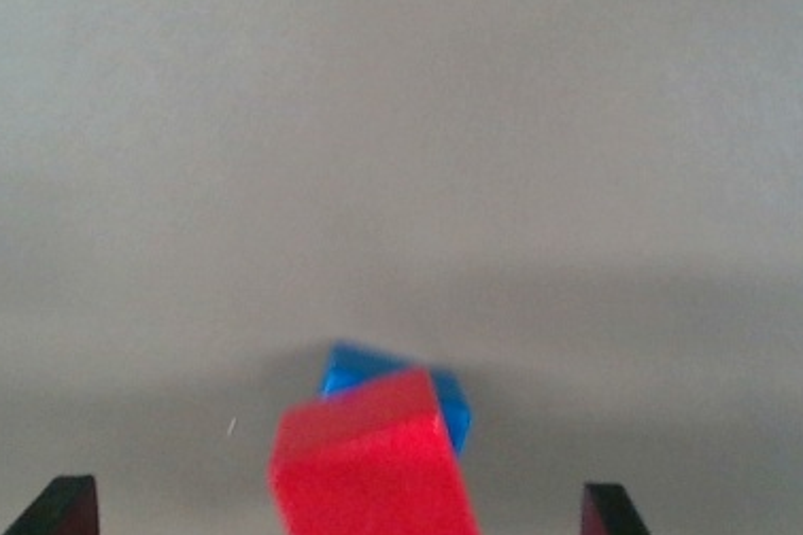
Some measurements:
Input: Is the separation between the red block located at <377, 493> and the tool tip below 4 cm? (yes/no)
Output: no
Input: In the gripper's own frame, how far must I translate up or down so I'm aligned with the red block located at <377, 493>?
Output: 2.4 cm down
